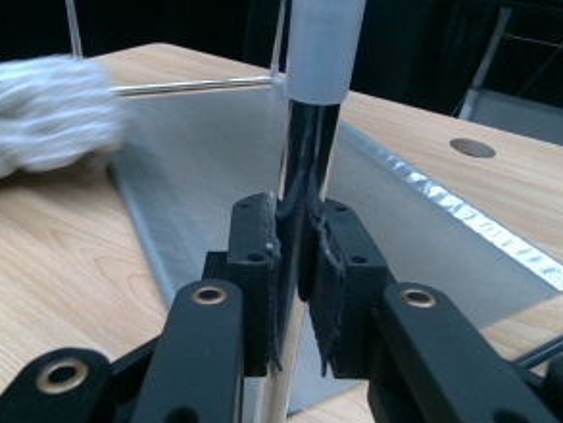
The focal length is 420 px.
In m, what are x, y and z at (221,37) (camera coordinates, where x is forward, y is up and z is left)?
(1.591, 0.665, 0.230)

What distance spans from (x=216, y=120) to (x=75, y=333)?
1.022 feet

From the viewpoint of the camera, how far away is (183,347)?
0.059 metres

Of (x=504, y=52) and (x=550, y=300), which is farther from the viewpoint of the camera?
(x=504, y=52)

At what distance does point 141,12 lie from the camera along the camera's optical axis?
142.0 cm

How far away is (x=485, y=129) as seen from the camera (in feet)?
1.786

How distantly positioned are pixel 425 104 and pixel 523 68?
353 millimetres

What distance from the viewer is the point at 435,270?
29.9 cm

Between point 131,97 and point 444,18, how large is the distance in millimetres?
1472

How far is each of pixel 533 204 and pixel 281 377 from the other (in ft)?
1.226

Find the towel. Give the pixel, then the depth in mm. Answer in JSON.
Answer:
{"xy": [12, 110], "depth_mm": 284}

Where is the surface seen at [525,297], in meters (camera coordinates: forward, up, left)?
(0.287, -0.057, -0.162)

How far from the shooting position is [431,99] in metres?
1.778

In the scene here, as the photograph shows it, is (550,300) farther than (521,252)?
No

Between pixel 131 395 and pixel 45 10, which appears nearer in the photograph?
pixel 131 395

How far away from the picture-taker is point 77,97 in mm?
303

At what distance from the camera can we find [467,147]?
19.33 inches

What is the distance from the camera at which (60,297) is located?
0.239 metres
